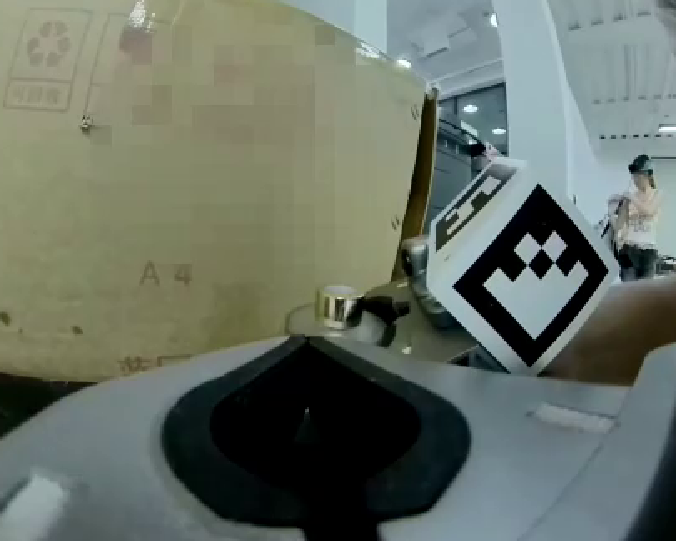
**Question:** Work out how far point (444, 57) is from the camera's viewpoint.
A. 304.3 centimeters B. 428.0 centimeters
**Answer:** B

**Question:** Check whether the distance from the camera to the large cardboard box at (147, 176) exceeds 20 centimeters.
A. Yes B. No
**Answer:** B

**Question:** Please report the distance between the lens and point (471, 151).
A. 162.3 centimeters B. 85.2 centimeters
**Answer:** B

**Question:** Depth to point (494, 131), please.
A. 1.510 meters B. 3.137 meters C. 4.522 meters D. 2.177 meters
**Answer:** C

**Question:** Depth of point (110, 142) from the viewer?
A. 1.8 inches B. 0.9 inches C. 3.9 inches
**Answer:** C

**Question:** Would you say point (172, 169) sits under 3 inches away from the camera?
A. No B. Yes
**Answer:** A

